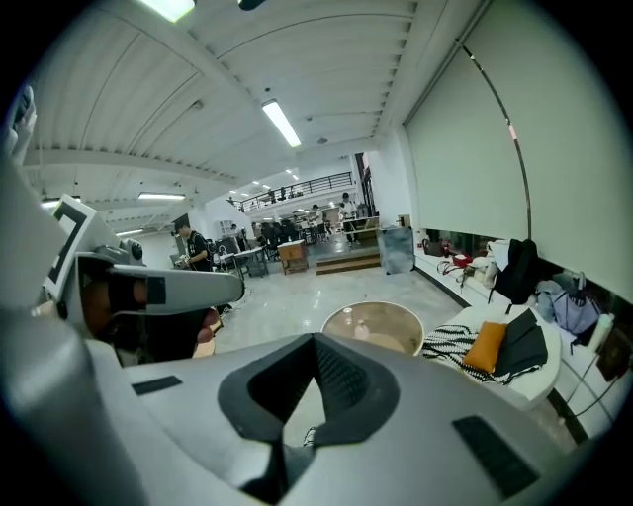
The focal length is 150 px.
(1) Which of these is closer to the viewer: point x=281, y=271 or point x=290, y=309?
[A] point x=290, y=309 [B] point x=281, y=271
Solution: A
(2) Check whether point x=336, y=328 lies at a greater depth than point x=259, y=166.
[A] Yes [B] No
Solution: B
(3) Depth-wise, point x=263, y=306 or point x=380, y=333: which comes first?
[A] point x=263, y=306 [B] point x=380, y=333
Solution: B
